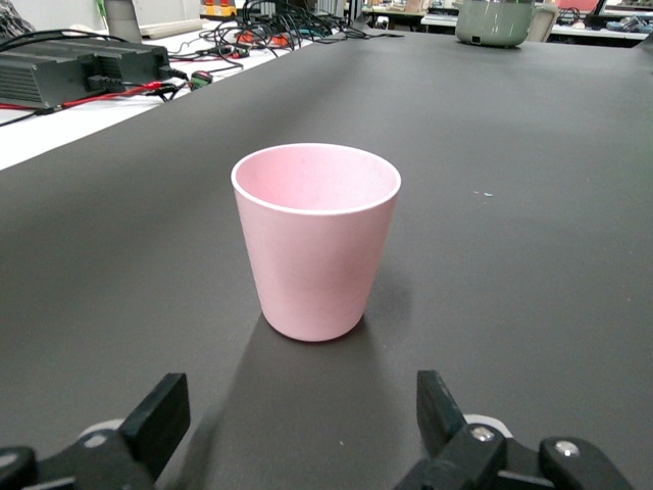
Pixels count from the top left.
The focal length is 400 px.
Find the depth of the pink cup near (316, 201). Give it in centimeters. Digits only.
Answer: 21.4
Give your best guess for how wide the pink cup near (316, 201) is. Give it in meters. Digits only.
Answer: 0.061
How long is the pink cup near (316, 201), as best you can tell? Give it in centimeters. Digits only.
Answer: 10.0
